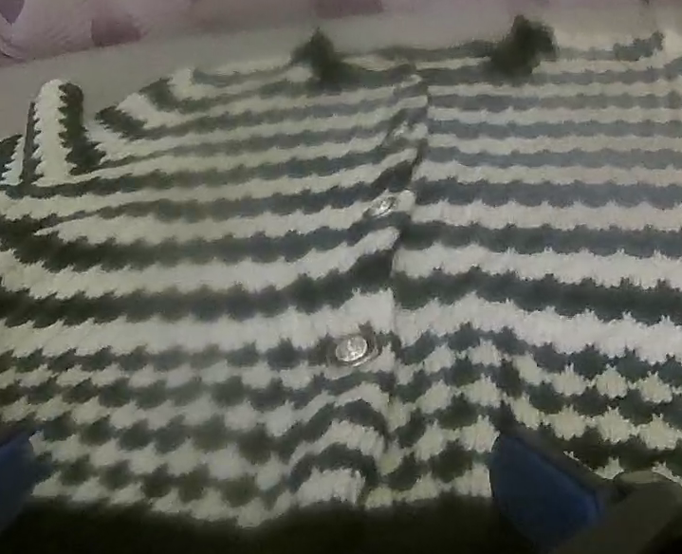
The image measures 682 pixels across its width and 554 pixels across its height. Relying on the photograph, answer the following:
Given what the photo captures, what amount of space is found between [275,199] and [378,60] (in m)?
0.20

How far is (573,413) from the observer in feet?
0.66

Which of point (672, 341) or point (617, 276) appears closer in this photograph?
point (672, 341)

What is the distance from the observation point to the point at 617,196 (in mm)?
297

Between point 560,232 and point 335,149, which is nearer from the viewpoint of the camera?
point 560,232

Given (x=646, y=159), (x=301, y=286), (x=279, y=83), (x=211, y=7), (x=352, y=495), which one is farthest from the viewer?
(x=211, y=7)

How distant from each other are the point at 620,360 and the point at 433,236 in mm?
98

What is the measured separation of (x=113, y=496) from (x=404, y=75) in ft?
1.11

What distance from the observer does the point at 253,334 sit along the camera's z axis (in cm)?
25.8

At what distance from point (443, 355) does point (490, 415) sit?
0.03m

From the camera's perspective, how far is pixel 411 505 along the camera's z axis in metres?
0.17

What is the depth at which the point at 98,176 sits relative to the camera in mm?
396

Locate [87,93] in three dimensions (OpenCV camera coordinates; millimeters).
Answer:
(-223, -164, 588)

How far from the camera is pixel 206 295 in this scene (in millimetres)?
283

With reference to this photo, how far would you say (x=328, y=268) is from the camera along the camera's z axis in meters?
0.28

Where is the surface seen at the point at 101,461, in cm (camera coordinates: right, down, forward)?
(-7.6, 6.0, 21.4)

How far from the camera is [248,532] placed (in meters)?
0.18
